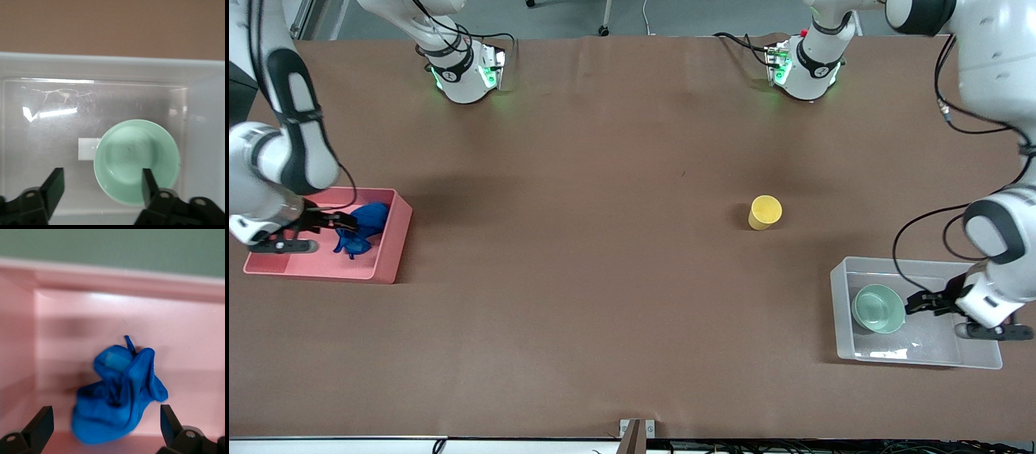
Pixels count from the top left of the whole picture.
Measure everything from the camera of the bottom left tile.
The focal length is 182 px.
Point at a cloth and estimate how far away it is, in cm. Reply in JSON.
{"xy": [120, 396], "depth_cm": 23.7}
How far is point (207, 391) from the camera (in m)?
0.270
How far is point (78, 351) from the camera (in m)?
0.253
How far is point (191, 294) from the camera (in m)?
0.233
